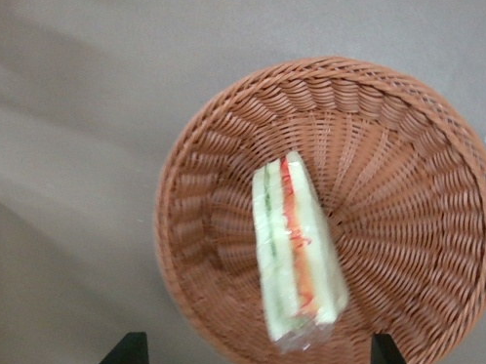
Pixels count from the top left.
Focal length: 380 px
how long is the thing, the sandwich at (294, 252)
I need it in cm. A rough figure will do. Answer in a sentence. -> The longest side of the sandwich at (294, 252) is approximately 15 cm.
checking depth order, the sandwich at (294, 252) or the basket at (415, 223) nearer the camera? Answer in a sentence. -> Comparing how far the sandwich at (294, 252) and the basket at (415, 223) are from the camera, the nearer is the sandwich.
Does the sandwich at (294, 252) measure wider than 10 cm across? -> No.
